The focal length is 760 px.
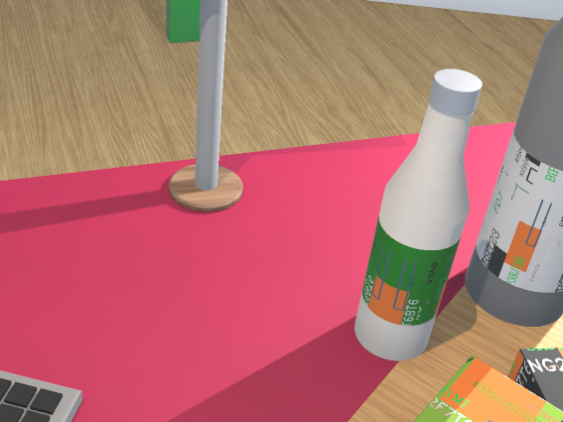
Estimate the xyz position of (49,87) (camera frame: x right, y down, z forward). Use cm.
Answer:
(-82.1, -43.5, 266.3)

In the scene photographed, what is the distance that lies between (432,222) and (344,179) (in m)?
0.28

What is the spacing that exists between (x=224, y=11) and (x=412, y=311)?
0.940 ft

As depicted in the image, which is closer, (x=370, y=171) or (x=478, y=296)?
(x=478, y=296)

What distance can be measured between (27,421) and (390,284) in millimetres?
267

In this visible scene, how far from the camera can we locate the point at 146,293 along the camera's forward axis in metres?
0.63

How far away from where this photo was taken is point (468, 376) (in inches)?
19.71

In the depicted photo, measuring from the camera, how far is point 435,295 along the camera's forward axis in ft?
1.84

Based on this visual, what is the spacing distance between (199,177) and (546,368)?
1.165 feet

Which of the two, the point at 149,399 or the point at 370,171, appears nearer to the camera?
the point at 149,399

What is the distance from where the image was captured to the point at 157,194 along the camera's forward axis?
2.410 feet

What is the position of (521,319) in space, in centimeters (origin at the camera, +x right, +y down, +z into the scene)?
(20.0, 9.0, 63.5)

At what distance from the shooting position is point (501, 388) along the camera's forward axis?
49.6 cm

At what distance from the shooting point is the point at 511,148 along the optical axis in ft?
1.91

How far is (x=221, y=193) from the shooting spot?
73.2cm

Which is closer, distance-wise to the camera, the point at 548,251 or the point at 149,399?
the point at 149,399

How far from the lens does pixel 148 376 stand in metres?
0.56
